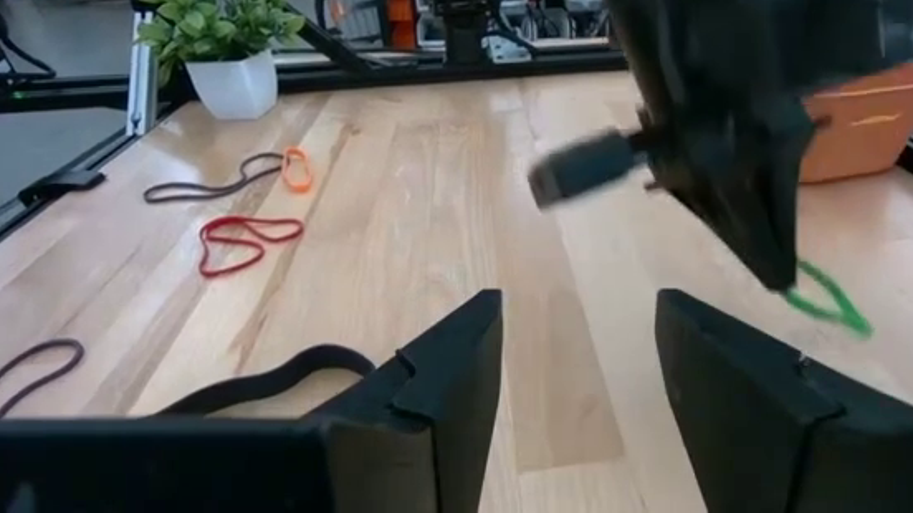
> After going 600 mm forward, am I still short of the small shallow orange plastic bin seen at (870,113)?
[A] No
[B] Yes
A
> Is the small shallow orange plastic bin sitting left or right of the fingertips?
[A] left
[B] right
B
